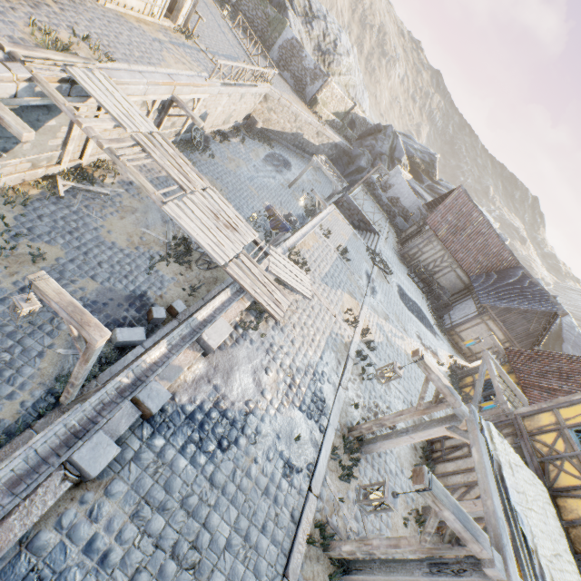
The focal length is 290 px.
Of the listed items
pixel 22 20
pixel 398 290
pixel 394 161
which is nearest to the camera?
pixel 22 20

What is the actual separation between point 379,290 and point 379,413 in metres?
7.46

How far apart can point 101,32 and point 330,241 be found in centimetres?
1144

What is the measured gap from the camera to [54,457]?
145 inches

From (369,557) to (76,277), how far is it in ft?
33.3

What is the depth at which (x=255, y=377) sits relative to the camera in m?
6.64

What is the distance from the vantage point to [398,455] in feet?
29.1

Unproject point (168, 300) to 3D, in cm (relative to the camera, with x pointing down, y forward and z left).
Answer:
(33, 1005, 422)

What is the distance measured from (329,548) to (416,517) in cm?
372

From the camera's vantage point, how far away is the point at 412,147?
37.8 m

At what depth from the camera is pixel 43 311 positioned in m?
7.33

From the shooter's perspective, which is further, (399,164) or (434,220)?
(399,164)

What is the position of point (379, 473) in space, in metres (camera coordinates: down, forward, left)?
(4.94, 7.84, -2.41)

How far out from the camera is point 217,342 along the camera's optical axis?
19.4 feet

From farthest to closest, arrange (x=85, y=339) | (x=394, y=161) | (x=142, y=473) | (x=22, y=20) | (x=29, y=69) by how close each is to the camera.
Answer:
(x=394, y=161)
(x=22, y=20)
(x=29, y=69)
(x=85, y=339)
(x=142, y=473)

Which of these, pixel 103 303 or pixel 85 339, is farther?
pixel 103 303

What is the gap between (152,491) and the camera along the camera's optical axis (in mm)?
4227

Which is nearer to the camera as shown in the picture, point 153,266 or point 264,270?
point 264,270

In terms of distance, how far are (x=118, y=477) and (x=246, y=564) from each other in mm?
2456

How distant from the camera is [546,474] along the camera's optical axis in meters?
7.22

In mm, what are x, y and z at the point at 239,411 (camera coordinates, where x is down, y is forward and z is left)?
(2456, 5887, 1039)

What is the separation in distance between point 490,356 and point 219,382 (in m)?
10.9

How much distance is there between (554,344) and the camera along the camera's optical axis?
30266mm
